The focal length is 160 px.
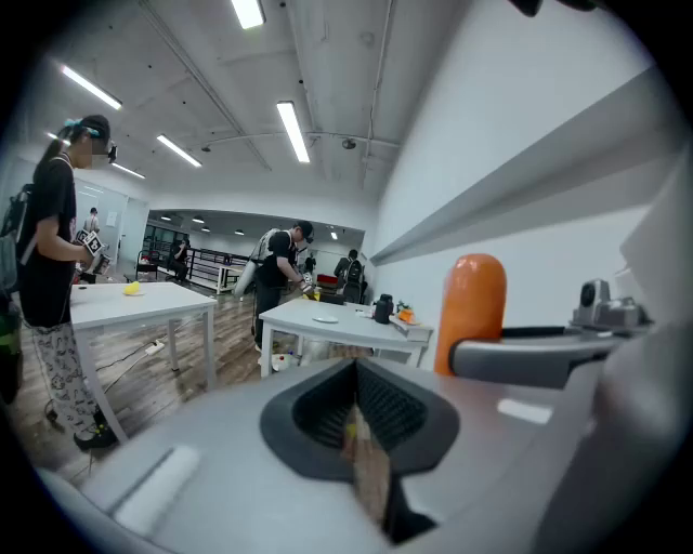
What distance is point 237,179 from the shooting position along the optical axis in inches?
135.45

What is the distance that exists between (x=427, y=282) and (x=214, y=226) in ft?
21.431

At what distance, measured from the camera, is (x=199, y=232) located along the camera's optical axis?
4.699 m

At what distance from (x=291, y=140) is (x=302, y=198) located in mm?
1729

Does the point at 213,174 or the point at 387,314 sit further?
the point at 213,174

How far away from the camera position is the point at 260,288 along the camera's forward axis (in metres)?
1.641

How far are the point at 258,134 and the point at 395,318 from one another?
10.571 feet

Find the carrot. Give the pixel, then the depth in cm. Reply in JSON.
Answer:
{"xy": [472, 307], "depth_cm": 8.6}

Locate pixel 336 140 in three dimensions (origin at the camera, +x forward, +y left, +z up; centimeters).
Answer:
(223.1, 20.5, 226.6)

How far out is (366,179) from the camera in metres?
3.099

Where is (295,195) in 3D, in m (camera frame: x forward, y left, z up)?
(3.543, 1.271, 1.942)

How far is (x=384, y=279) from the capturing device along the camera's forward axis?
2.386 metres

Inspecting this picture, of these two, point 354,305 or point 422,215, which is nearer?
point 422,215

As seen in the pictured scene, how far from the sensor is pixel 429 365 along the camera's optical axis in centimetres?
84.2

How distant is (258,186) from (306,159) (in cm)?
198.9

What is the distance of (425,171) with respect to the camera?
3.368 ft

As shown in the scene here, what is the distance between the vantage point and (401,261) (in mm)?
1845
